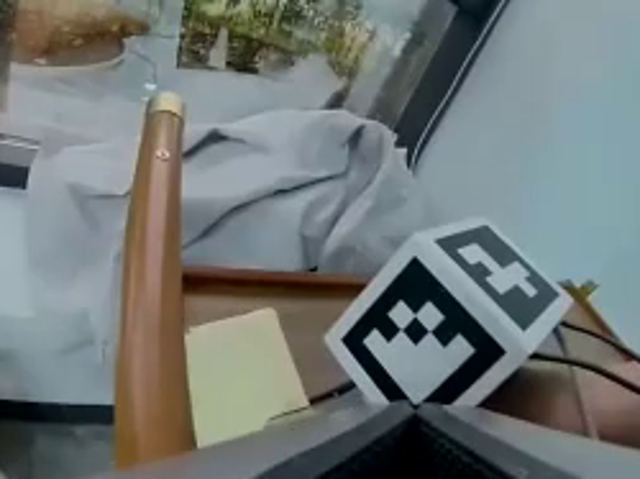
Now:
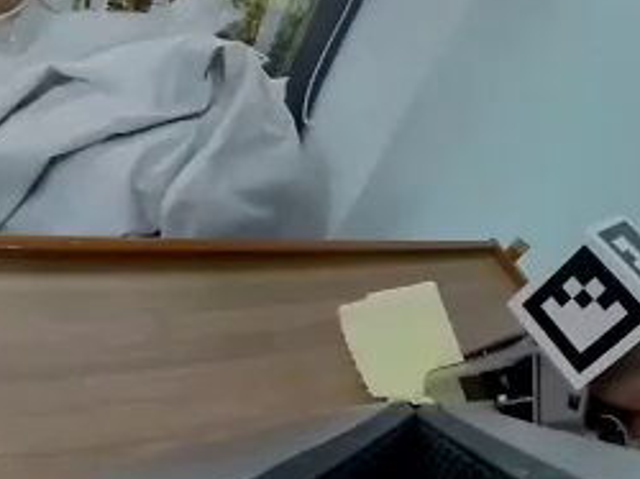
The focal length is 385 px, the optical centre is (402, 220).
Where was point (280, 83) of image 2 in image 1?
[402, 153]
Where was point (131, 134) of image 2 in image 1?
[293, 190]
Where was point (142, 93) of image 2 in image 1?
[289, 154]
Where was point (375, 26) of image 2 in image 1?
[474, 108]
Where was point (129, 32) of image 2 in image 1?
[262, 96]
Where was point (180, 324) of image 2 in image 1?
hidden
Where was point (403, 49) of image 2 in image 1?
[501, 130]
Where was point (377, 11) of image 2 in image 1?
[476, 95]
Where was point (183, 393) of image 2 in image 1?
hidden
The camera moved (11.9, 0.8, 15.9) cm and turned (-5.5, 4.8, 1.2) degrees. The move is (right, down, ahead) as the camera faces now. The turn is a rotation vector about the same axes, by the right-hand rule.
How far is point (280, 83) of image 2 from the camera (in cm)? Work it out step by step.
In image 1: (402, 153)
Lens distortion: too large to triangulate
Depth ≈ 53.7 cm
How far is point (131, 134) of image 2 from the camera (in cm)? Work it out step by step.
In image 1: (293, 190)
Lens distortion: too large to triangulate
Depth ≈ 44.3 cm
